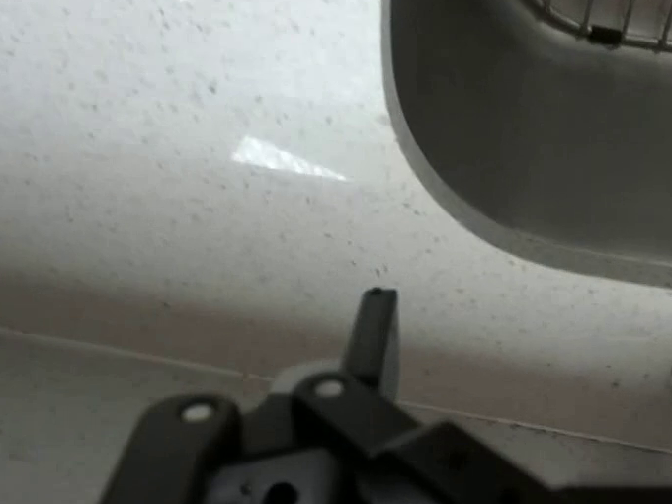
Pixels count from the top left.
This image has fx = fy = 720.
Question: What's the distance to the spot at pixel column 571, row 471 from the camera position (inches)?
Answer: around 15.4 inches

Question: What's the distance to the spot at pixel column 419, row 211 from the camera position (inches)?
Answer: around 13.0 inches

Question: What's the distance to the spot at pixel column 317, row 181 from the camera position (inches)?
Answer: around 13.1 inches

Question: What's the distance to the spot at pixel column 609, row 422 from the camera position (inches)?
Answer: around 15.5 inches

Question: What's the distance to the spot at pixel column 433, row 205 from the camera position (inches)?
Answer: around 12.8 inches

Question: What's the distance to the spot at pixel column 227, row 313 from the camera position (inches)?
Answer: around 16.3 inches

